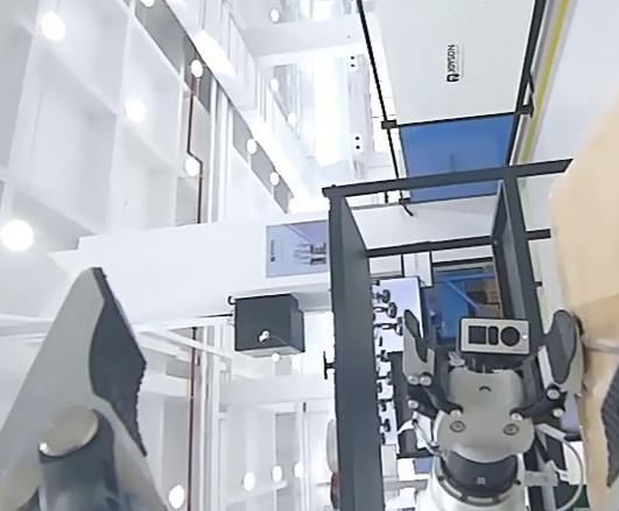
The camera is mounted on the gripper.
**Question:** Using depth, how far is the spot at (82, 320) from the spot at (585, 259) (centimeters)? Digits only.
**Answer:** 29.7

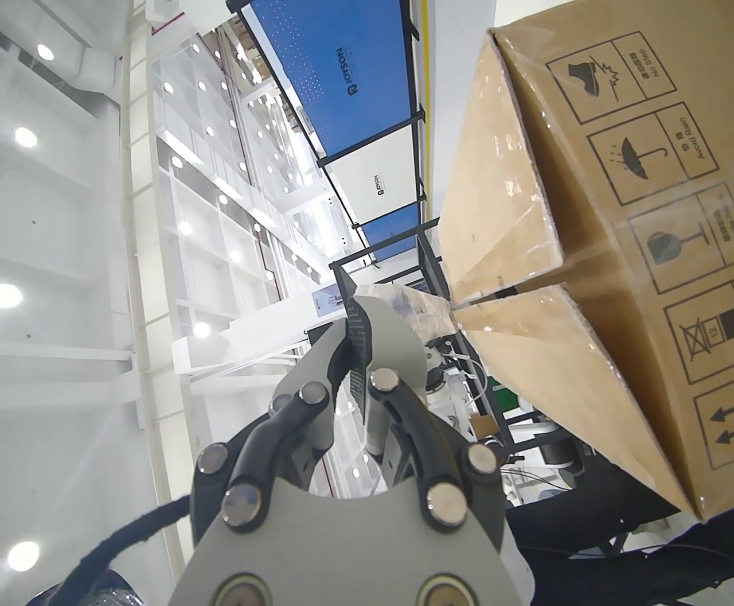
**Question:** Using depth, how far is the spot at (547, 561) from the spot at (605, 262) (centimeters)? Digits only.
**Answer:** 93.3

